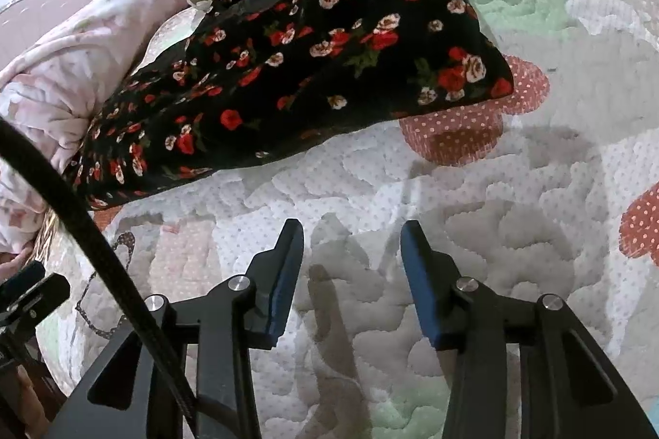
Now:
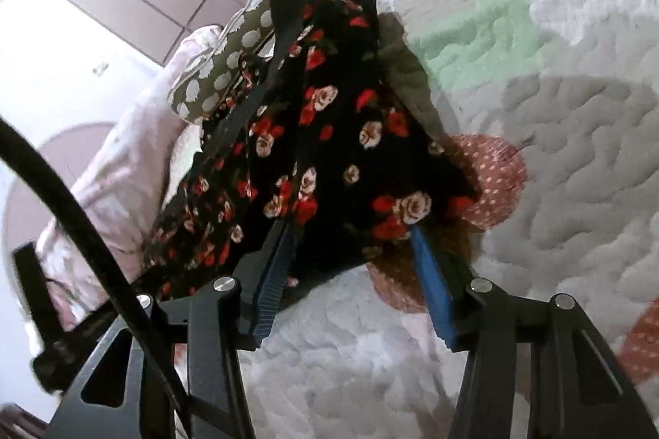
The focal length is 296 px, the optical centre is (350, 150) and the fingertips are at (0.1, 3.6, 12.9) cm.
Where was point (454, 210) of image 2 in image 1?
[497, 90]
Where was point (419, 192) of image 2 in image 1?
[481, 60]
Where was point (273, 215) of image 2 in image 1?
[319, 55]
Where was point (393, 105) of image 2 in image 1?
[468, 3]
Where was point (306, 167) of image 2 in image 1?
[386, 14]
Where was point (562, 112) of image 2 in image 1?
[577, 66]
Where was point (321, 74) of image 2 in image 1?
out of view
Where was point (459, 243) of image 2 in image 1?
[493, 118]
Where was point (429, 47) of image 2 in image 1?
out of view
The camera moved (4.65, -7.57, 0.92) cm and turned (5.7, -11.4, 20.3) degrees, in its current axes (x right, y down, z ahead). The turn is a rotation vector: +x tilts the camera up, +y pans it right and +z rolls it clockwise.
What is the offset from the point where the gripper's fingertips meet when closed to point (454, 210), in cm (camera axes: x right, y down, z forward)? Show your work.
Match in image 1: (497, 90)
Lens distortion: too large to triangulate
Estimated depth ≈ 12.0 cm
Right of the camera ≈ 4.5 cm
Down from the camera ≈ 2.6 cm
From the fingertips = (right, down, depth) − fingertips = (4.5, 2.6, 12.0) − (0.1, 3.6, 12.9) = (4.4, -1.0, -0.9) cm
Is that point where the fingertips would close? maybe
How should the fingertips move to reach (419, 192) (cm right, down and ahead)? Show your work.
Match in image 1: (481, 60)
Lens distortion: too large to triangulate
Estimated depth ≈ 11.8 cm
Right of the camera = (x − centre x) × depth / focal length = (419 − 350) × 11.8 / 296 = 2.8 cm
Down from the camera = (y − centre y) × depth / focal length = (192 − 150) × 11.8 / 296 = 1.7 cm
From the fingertips = (right, down, depth) − fingertips = (2.8, 1.7, 11.8) − (0.1, 3.6, 12.9) = (2.7, -1.9, -1.1) cm
Is that point where the fingertips would close? no
